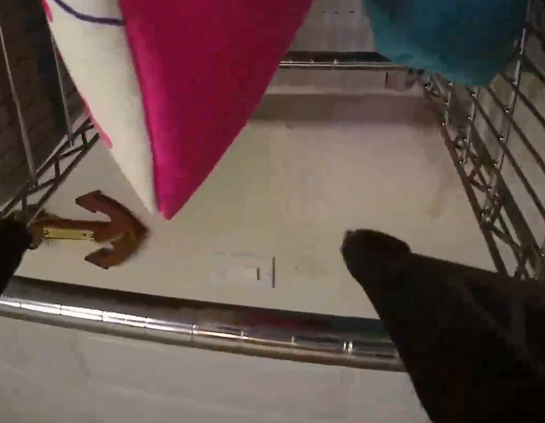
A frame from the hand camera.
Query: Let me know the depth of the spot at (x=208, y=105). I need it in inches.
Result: 6.4 inches
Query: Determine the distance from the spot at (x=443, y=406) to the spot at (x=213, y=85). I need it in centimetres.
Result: 11.1 centimetres
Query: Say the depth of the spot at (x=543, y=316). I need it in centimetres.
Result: 8.0 centimetres
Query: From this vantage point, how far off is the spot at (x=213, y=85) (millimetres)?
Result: 160 millimetres
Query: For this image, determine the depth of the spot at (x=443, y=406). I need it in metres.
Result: 0.089 metres
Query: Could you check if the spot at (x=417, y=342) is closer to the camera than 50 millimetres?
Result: no
